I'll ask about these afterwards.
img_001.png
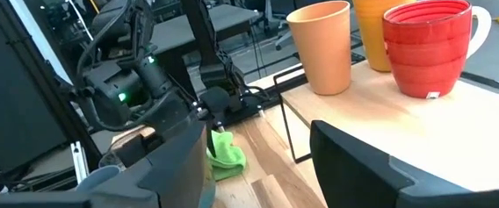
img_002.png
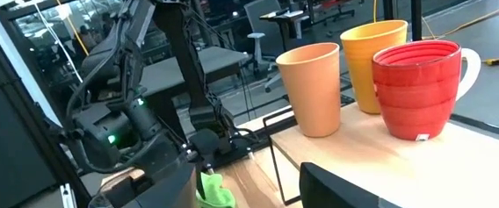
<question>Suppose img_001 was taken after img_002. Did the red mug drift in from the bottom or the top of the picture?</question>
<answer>The bottom</answer>
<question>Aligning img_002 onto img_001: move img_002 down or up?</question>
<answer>Up</answer>
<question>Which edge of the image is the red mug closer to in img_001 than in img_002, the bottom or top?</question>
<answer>Top</answer>
